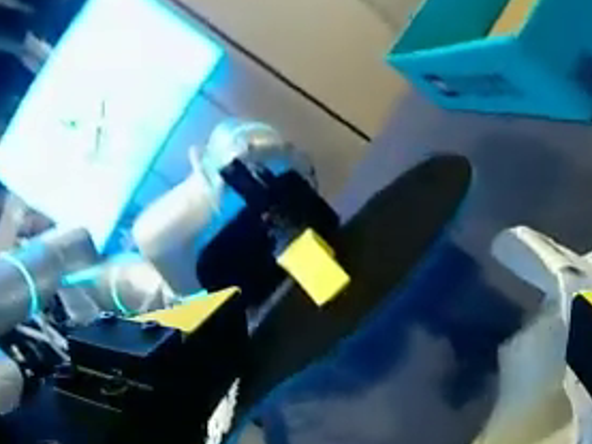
distance camera the insole near 368,250
(A) 23.4 centimetres
(B) 11.3 centimetres
A
depth from camera for pixel 413,393
(A) 100.3 centimetres
(B) 46.4 centimetres
(C) 216.8 centimetres
(D) 468.5 centimetres
B
farther from camera: pixel 477,331 than pixel 379,389?
(A) No
(B) Yes
A
pixel 550,225 further from lens than pixel 394,88
(A) Yes
(B) No
B
